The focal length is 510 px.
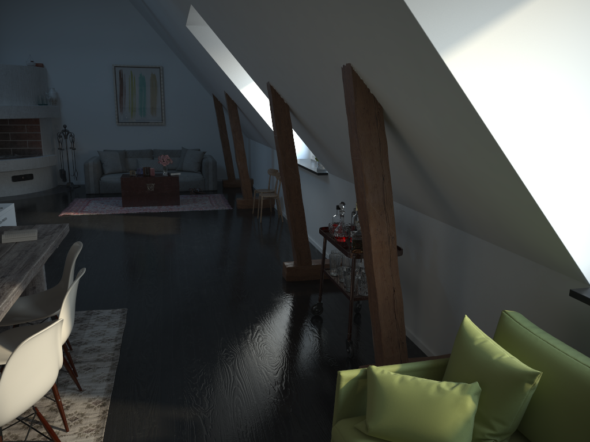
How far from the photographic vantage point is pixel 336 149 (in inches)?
168

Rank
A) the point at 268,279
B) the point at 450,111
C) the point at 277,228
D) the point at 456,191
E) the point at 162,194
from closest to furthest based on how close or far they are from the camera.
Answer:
the point at 450,111 < the point at 456,191 < the point at 268,279 < the point at 277,228 < the point at 162,194

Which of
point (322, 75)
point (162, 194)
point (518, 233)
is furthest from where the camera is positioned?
point (162, 194)

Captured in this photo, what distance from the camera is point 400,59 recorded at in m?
2.00

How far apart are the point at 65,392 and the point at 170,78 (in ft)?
28.3

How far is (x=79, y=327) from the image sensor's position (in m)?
3.86

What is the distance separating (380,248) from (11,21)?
9880 mm

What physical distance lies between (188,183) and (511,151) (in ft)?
27.8

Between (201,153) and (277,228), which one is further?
(201,153)

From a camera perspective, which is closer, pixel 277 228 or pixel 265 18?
pixel 265 18

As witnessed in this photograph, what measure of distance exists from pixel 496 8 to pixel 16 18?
34.2 ft

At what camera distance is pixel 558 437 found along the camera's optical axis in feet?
5.71

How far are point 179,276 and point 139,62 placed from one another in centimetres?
683

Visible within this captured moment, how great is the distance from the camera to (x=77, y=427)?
2.68 m

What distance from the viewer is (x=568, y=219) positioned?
2.01 m

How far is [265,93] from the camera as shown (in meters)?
5.07

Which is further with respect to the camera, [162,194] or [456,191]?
[162,194]

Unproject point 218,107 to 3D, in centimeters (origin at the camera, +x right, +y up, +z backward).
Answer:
(-151, 224, -1005)

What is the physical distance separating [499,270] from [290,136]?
2465mm

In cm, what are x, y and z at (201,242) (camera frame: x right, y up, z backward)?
(-116, -26, -630)

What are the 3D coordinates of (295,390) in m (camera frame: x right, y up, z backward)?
(0.01, -1.01, -3.05)

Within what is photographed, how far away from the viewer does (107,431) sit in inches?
105

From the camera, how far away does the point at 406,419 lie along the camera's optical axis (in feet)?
6.11
